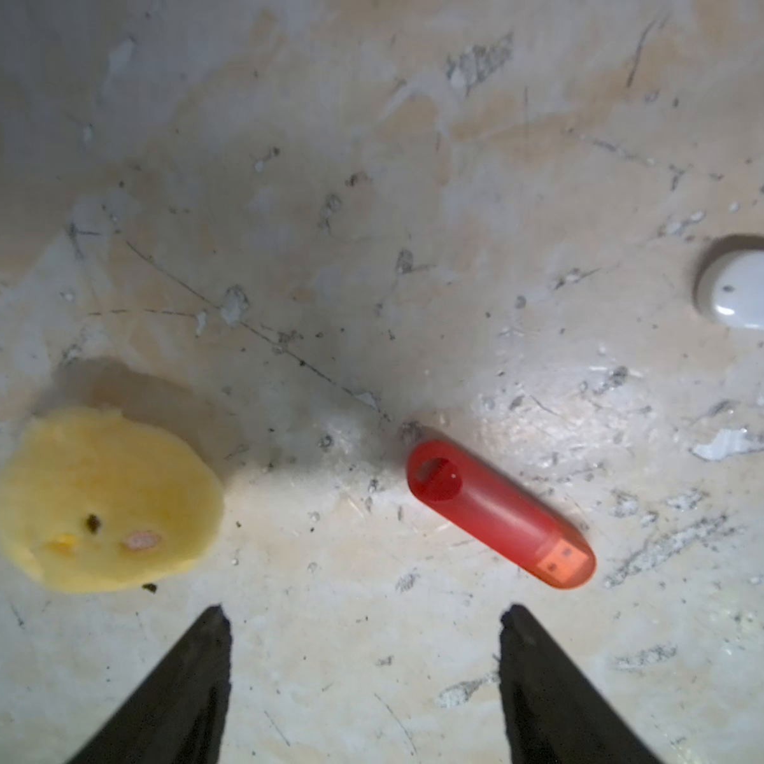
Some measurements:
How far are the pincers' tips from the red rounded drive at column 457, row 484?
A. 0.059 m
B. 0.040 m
B
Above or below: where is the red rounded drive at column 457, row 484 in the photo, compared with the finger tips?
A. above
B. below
A
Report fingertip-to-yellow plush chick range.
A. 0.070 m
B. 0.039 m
A
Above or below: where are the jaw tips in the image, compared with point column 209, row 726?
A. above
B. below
A
